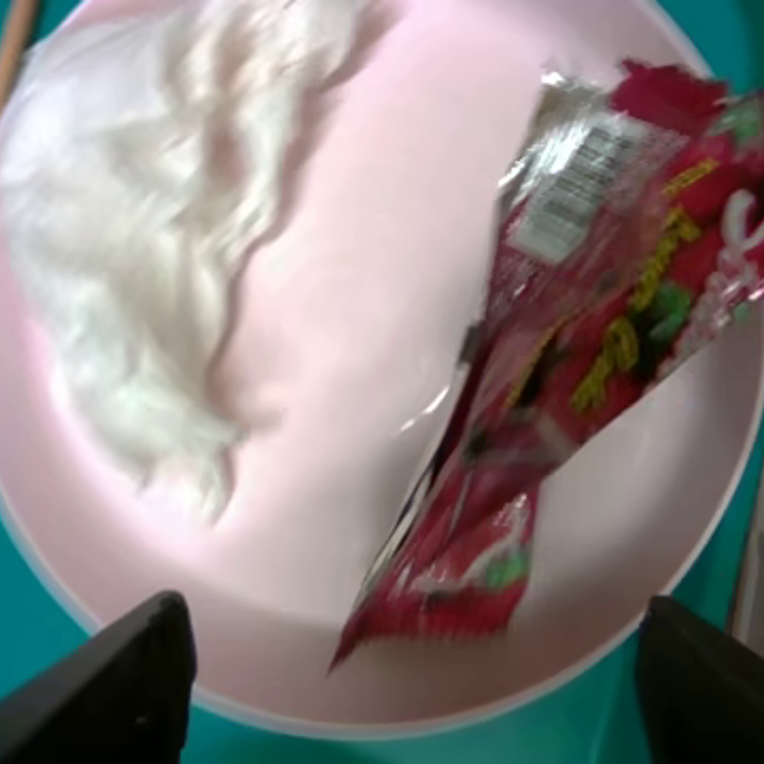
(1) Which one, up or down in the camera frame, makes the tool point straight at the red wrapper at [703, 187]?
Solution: up
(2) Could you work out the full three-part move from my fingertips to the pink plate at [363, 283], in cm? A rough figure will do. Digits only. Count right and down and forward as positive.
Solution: [-1, -2, 9]
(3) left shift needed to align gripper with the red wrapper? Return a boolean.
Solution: False
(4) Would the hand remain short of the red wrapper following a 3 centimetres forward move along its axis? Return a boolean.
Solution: True
